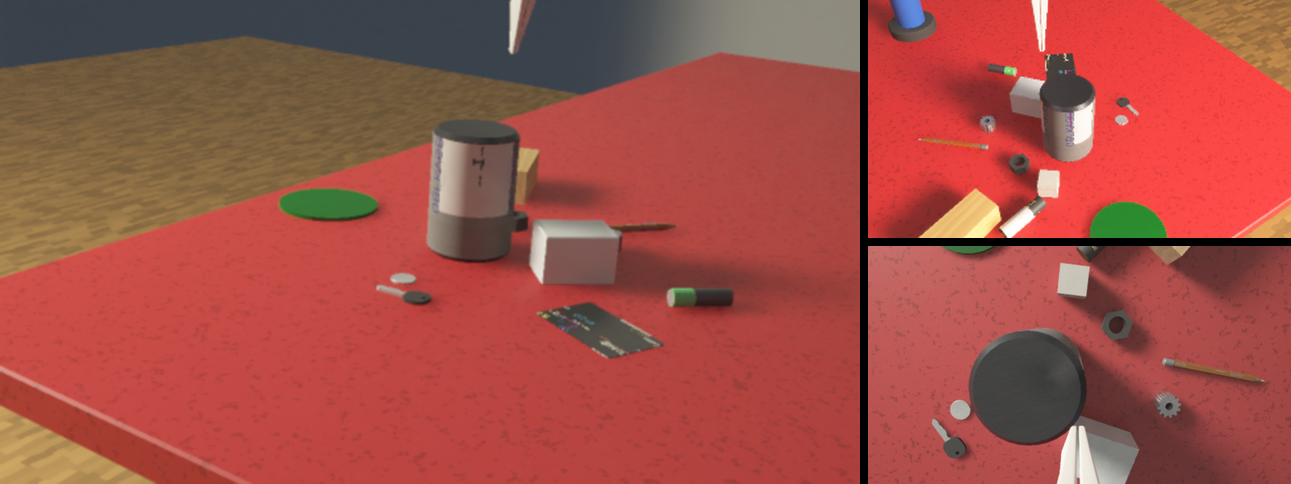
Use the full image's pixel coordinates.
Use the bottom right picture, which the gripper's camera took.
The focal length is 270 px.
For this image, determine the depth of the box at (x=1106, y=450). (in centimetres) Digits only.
24.8
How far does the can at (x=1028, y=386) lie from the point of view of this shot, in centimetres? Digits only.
16.8
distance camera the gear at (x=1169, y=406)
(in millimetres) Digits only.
278
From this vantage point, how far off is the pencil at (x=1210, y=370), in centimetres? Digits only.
27.5
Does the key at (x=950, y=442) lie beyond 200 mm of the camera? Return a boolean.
true
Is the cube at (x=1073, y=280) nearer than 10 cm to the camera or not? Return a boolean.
false
